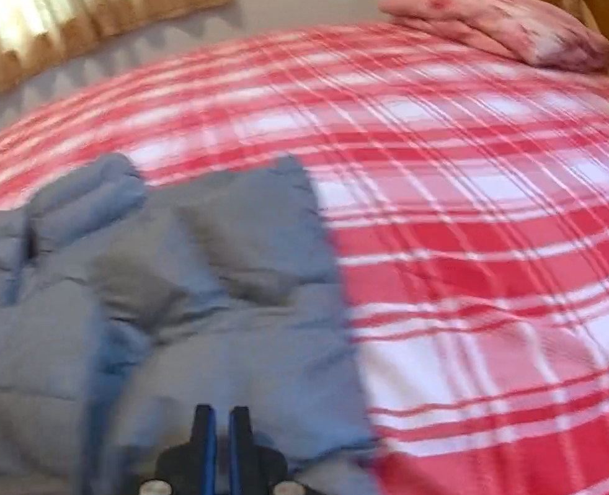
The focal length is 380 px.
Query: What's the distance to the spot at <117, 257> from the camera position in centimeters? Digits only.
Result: 19.1
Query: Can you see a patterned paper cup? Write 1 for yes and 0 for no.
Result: 0
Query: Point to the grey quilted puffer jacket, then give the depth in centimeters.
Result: <80, 321>, 16.3 cm
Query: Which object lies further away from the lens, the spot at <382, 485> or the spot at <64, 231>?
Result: spot at <64, 231>
